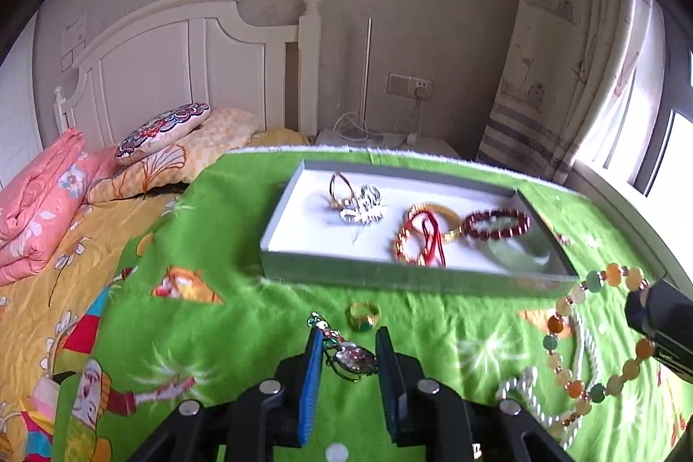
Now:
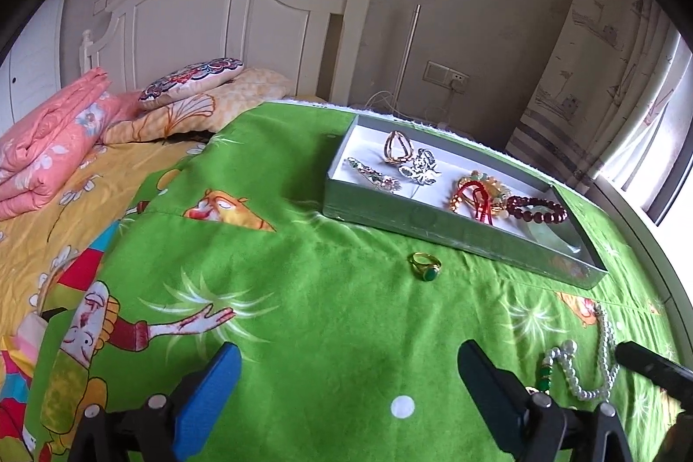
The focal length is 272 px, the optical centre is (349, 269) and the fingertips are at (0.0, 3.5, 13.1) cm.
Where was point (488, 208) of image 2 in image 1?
[439, 237]
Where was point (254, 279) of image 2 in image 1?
[209, 350]
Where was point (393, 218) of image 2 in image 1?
[330, 274]
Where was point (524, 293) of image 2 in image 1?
[476, 324]
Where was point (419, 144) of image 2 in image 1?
[365, 179]
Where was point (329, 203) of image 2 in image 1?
[269, 270]
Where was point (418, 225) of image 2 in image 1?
[356, 277]
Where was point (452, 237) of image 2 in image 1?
[393, 281]
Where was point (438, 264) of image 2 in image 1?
[376, 313]
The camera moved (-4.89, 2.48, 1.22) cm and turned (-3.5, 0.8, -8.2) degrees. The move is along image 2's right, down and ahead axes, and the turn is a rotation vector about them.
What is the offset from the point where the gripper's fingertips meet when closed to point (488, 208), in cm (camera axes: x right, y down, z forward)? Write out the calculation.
Match in image 1: (439, 237)
Lens distortion: too large to triangulate
Depth by eye ≈ 23.0 cm
Right of the camera ≈ 13.3 cm
Down from the camera ≈ -5.9 cm
Offset = (right, down, depth) − fingertips = (13.3, -5.9, 23.0) − (0.0, 3.5, 13.1) = (13.3, -9.4, 9.9) cm
Would closing now pinch that exact spot? no
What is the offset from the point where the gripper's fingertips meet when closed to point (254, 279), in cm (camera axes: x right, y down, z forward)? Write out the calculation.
Match in image 1: (209, 350)
Lens distortion: too large to triangulate
Depth by eye ≈ 15.1 cm
Right of the camera ≈ -5.5 cm
Down from the camera ≈ 0.6 cm
Offset = (right, down, depth) − fingertips = (-5.5, 0.6, 15.1) − (0.0, 3.5, 13.1) = (-5.5, -2.9, 2.0) cm
Would closing now pinch that exact spot? no
